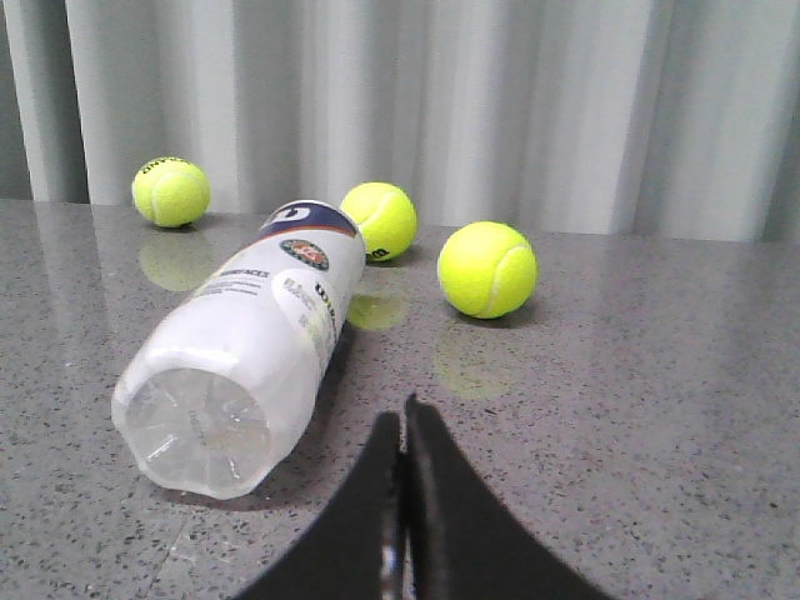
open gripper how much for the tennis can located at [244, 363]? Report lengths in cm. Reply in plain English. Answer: The tennis can located at [244, 363] is approximately 7.2 cm in width.
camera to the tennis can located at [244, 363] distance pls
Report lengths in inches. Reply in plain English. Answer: From the lens, the tennis can located at [244, 363] is about 8.9 in away.
